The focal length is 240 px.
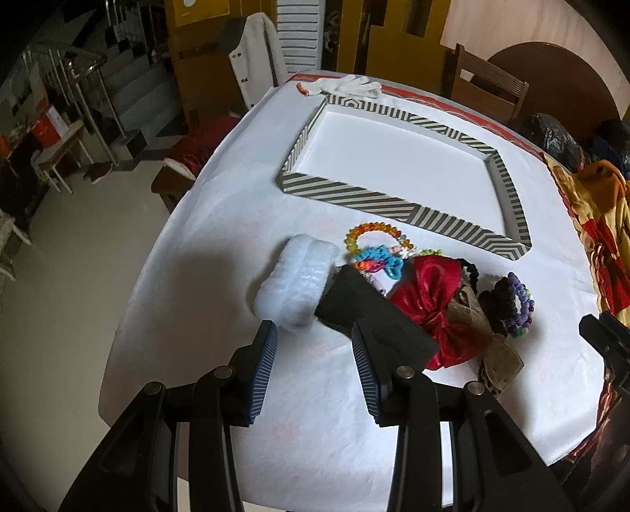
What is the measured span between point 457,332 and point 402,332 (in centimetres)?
6.1

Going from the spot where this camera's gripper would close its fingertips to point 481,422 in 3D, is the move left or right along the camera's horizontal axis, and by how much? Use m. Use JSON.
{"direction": "right", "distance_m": 0.050}

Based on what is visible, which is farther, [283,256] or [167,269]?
[167,269]

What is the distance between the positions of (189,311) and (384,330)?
0.576 feet

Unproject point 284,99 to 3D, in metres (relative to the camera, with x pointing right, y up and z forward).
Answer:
(-0.062, 0.326, 0.395)

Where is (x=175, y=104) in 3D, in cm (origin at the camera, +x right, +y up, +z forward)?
(-141.2, 161.2, 173.1)

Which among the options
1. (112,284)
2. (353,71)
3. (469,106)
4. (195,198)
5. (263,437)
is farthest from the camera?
(112,284)

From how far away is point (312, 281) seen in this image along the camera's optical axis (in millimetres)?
189

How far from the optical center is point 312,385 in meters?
0.18

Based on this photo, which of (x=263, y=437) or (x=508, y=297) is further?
(x=508, y=297)

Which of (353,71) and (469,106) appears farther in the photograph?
(353,71)

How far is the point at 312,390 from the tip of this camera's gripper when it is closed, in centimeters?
8.7

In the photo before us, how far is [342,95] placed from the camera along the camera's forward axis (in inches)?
15.78

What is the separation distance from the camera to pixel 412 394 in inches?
2.54

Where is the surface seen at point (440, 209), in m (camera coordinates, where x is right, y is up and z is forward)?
(0.160, 0.070, 0.277)

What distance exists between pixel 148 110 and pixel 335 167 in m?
2.35

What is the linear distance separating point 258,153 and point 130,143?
1923 mm

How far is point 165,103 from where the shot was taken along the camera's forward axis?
5.342 feet

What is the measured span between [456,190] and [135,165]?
2.07 meters

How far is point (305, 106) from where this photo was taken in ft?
1.25

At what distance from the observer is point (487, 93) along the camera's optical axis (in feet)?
2.01

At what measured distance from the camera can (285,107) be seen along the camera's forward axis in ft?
1.24

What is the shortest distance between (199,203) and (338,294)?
0.669ft

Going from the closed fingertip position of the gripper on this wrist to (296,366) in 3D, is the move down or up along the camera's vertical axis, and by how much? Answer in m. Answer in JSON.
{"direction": "down", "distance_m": 0.051}

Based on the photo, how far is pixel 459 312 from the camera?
0.619 ft

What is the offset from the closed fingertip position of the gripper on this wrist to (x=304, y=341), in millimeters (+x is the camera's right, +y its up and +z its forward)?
(-9, -31, 70)

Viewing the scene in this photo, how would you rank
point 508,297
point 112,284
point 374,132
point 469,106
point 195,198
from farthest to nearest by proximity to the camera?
1. point 112,284
2. point 469,106
3. point 374,132
4. point 195,198
5. point 508,297
